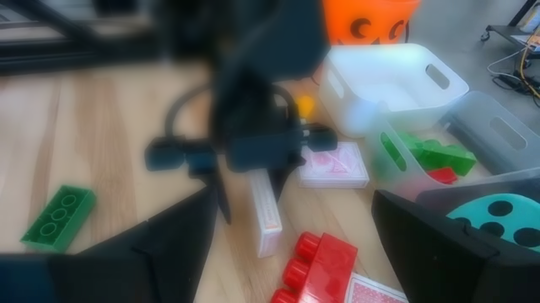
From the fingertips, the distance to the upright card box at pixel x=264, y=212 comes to 0.15 m.
